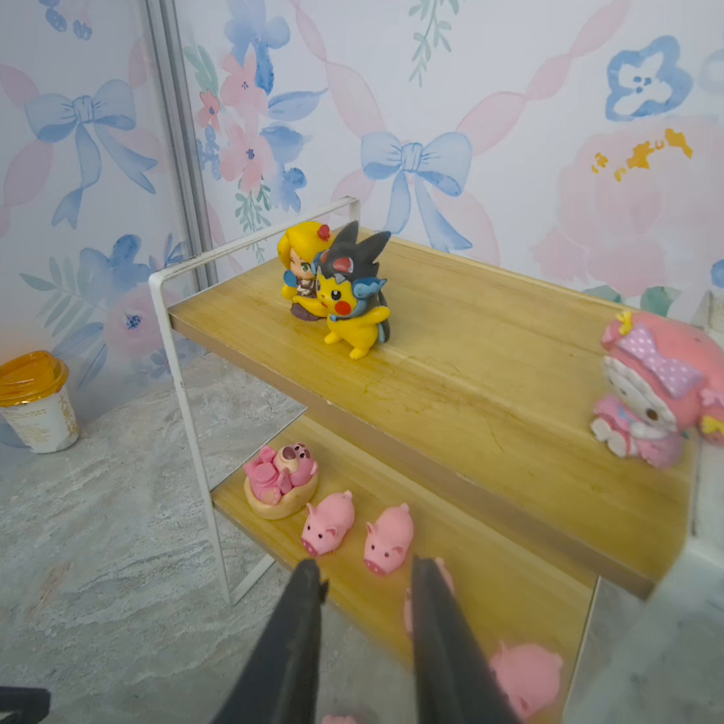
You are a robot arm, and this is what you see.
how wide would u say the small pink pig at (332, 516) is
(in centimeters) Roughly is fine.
About 4cm.

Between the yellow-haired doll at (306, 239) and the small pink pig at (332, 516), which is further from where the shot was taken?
The small pink pig.

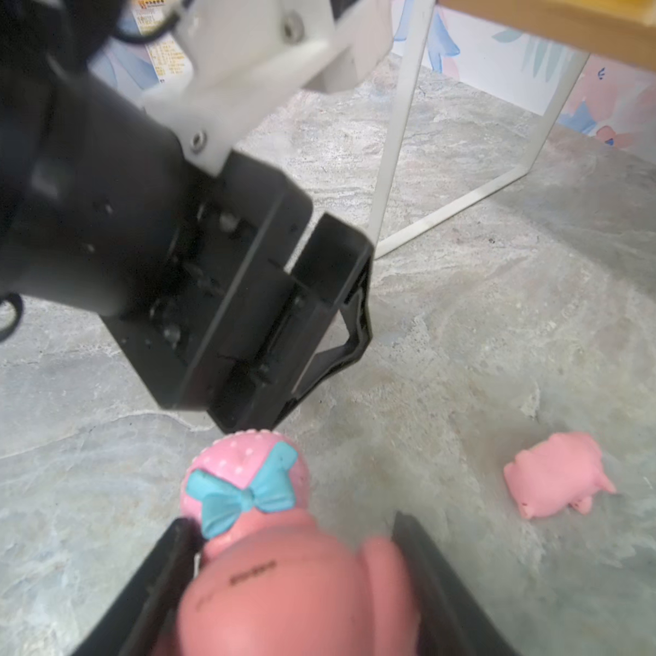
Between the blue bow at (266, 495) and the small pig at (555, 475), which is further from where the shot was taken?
The small pig.

